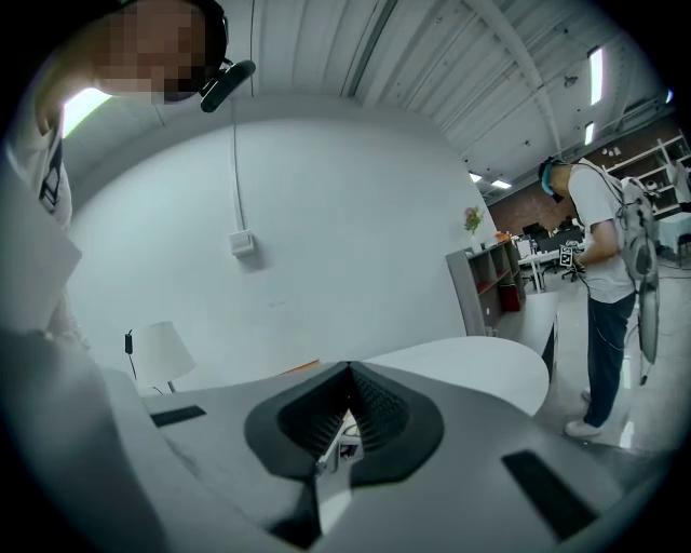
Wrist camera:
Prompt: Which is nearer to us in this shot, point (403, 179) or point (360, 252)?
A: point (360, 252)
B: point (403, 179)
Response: A

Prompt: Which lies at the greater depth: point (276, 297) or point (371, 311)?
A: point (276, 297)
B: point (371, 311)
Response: B

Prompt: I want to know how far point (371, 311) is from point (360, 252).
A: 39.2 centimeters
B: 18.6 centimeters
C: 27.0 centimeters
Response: C

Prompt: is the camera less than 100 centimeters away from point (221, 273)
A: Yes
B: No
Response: A

